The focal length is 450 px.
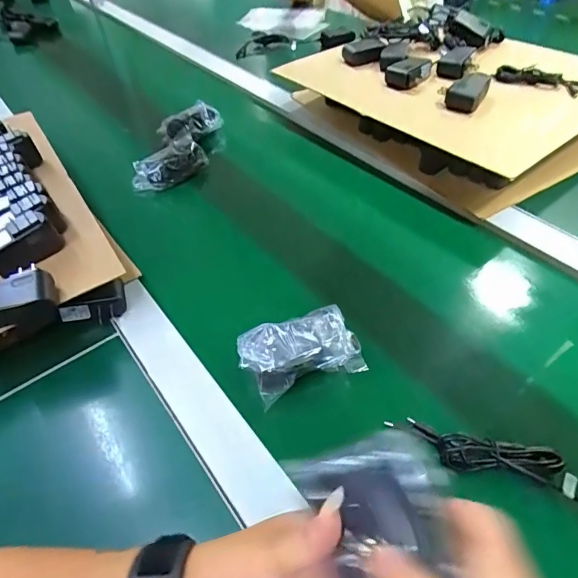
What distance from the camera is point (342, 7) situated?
47.56 inches

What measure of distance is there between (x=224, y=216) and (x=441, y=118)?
0.379 meters

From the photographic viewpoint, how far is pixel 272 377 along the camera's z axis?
43.8 cm

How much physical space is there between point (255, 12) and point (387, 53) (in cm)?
65.2

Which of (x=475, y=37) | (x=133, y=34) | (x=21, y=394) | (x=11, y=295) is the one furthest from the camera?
(x=133, y=34)

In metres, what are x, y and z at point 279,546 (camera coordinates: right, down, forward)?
(-0.005, 0.141, 0.249)

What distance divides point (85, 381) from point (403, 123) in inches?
21.37

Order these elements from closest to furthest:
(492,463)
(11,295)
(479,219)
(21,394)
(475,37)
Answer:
(492,463), (11,295), (21,394), (479,219), (475,37)

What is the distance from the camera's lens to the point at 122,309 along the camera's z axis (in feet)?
1.711

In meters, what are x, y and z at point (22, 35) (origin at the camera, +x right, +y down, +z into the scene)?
(-0.767, -0.727, 1.301)

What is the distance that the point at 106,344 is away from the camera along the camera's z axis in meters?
0.502

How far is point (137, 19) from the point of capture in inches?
57.46

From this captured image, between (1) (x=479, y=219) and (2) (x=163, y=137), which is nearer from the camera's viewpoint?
(1) (x=479, y=219)

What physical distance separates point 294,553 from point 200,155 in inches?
24.44

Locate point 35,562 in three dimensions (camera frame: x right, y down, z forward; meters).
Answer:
(-0.163, 0.176, 0.291)

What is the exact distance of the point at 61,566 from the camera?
29.1 centimetres

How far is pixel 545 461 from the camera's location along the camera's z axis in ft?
1.221

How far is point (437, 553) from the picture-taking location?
0.771 feet

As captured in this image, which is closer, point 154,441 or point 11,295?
point 11,295

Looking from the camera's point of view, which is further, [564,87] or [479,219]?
[564,87]

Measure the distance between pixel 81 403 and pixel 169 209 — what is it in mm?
411

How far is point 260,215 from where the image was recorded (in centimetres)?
79.9

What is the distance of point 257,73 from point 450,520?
1.086m
